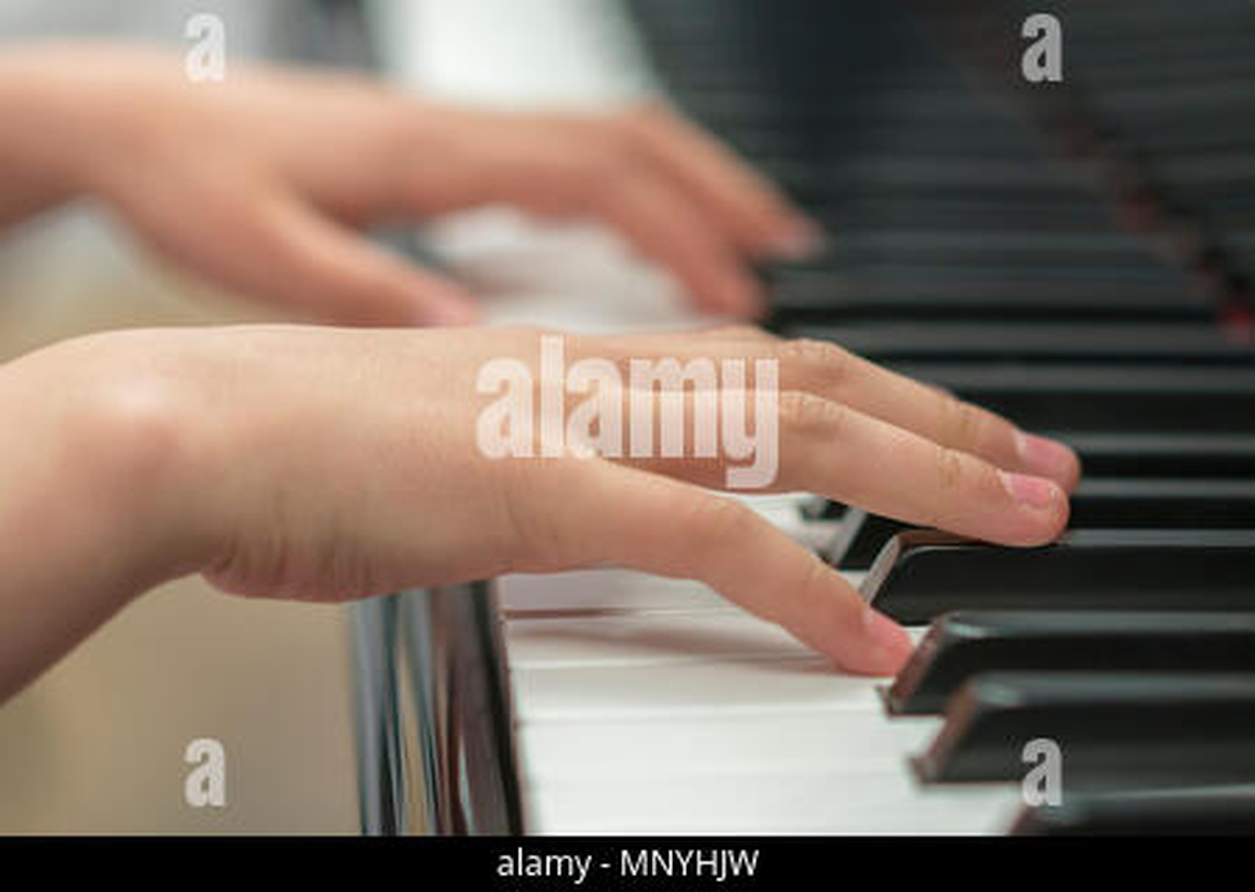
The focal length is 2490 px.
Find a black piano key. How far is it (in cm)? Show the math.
Location: (974, 296)
Endpoints: (773, 296), (1214, 308)
Size in pixels = √((1214 - 773)² + (308 - 296)²) = 441 px
Physical size ≈ 8.1 cm
Distance from the camera = focal length · physical size / size in pixels = 2490 · 8.1 / 441 = 45.7 cm
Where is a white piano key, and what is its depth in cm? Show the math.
Location: (771, 806)
Endpoints: (531, 806), (1016, 801)
Size in pixels = √((1016 - 531)² + (806 - 801)²) = 485 px
Physical size ≈ 5.9 cm
Distance from the camera = focal length · physical size / size in pixels = 2490 · 5.9 / 485 = 30.3 cm
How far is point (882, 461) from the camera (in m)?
0.340
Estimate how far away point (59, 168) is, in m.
0.564
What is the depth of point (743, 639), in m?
0.343
